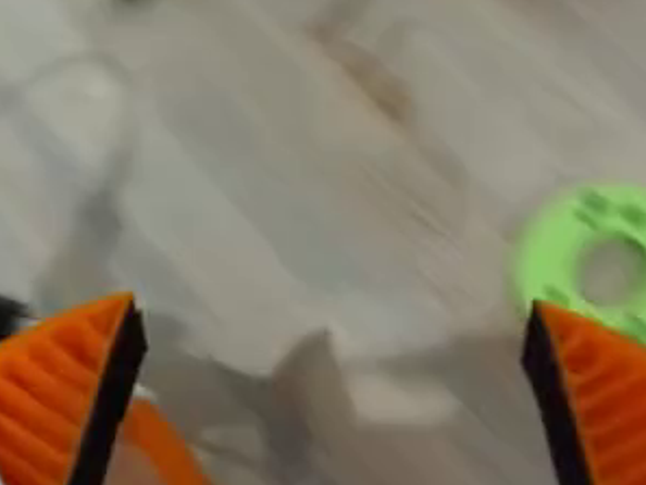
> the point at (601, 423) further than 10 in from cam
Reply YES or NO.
NO.
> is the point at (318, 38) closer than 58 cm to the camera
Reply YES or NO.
YES.
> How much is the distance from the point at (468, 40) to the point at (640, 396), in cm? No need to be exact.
Roughly 31 cm.
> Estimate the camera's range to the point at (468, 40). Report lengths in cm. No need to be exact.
Roughly 43 cm.
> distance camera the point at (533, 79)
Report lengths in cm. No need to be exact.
Roughly 42 cm.
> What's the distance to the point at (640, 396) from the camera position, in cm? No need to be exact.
Roughly 15 cm.
